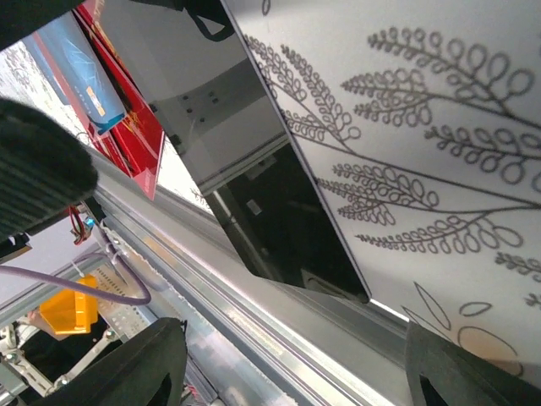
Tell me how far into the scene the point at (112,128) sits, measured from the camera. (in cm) I'd estimate 15.9 centimetres.
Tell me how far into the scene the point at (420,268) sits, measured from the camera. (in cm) I'd estimate 5.9 centimetres.
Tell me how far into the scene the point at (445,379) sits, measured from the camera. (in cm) I'd estimate 6.7 centimetres.
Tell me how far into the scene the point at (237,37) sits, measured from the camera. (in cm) I'd estimate 6.3 centimetres.
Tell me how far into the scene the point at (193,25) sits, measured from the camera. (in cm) I'd estimate 7.1 centimetres.
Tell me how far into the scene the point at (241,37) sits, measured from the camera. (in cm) I'd estimate 6.2 centimetres.
